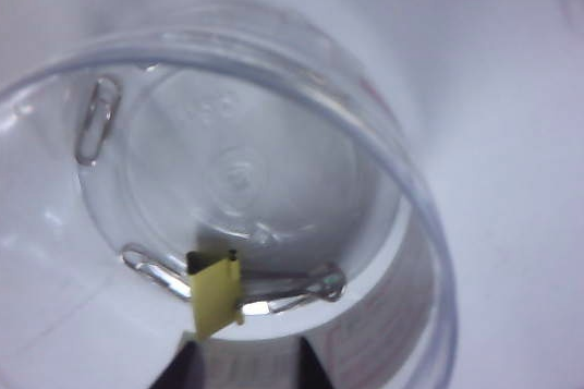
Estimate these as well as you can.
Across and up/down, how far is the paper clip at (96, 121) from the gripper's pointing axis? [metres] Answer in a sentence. The alignment correction needed for the paper clip at (96, 121) in the gripper frame is 0.048 meters left and 0.020 meters up.
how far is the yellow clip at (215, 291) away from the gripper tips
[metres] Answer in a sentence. It measures 0.048 meters.
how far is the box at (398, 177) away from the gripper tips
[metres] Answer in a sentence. It measures 0.067 meters.
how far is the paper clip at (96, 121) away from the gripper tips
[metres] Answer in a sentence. It measures 0.081 meters.
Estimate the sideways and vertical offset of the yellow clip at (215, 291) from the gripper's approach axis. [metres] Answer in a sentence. It's 0.015 meters left and 0.023 meters down in the gripper's frame.
